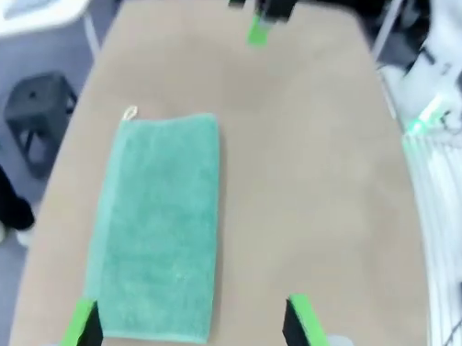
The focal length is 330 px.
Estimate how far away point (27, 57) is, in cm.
203.9
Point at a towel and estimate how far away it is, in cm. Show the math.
Location: (158, 227)
Edges: (95, 221), (216, 229)
Size in the image = sqrt((216 - 95)^2 + (229 - 221)^2) = 121 px
Real size: about 17.6 cm
Depth = focal length * real size / size in the image = 330 * 17.6 / 121 = 48.0 cm
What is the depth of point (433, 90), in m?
0.61
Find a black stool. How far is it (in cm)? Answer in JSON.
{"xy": [42, 108], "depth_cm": 122.0}
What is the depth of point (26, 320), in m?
0.42
